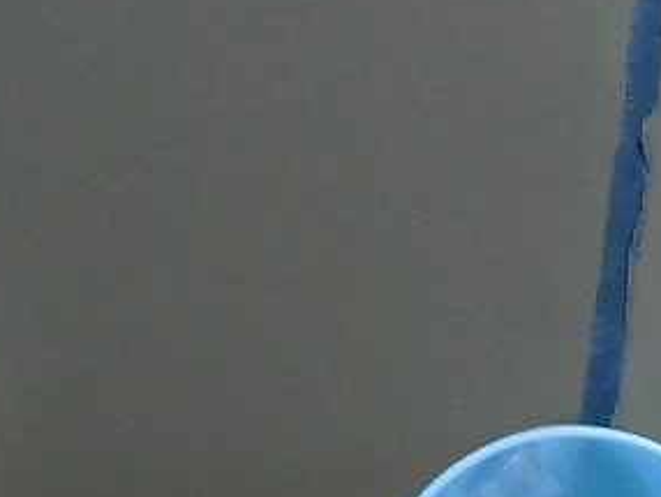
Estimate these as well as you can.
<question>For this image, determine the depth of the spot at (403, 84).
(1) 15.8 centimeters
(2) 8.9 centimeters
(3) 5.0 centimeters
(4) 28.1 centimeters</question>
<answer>4</answer>
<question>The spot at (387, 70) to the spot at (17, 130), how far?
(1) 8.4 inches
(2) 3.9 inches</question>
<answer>2</answer>
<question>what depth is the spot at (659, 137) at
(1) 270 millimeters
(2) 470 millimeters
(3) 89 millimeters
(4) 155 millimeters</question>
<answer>1</answer>
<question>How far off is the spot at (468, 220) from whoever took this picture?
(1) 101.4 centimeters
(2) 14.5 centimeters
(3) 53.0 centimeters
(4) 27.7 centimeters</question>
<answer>4</answer>
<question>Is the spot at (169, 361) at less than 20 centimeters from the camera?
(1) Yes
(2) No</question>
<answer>2</answer>
